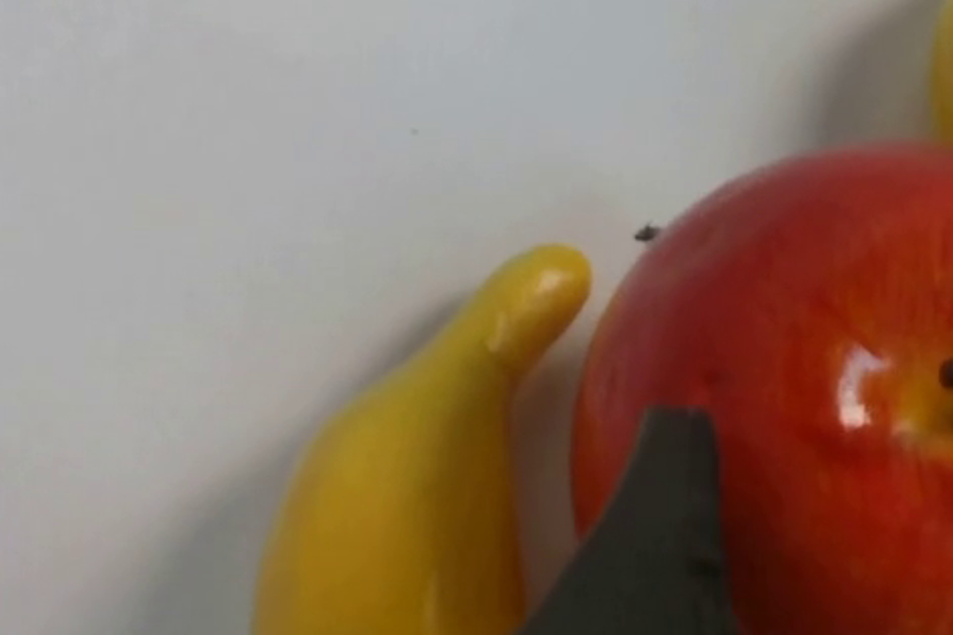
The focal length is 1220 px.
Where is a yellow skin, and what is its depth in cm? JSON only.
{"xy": [389, 581], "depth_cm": 14.7}
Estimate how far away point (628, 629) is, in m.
0.072
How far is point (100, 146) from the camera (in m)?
0.199
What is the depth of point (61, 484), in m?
0.181
